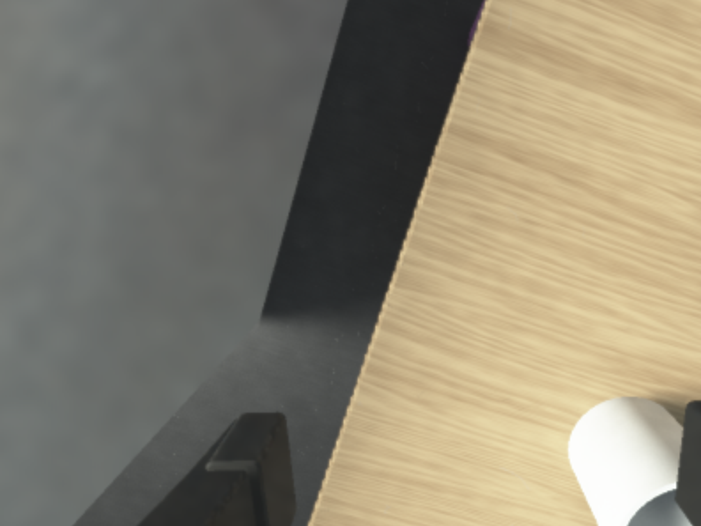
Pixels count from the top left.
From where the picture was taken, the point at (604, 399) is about 274 mm away.
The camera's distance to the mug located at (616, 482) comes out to 224 mm.
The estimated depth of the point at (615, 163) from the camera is 243 mm.
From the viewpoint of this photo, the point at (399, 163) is 868 mm away.
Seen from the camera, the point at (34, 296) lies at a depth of 323 mm.
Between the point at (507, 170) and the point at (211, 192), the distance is 357 mm.
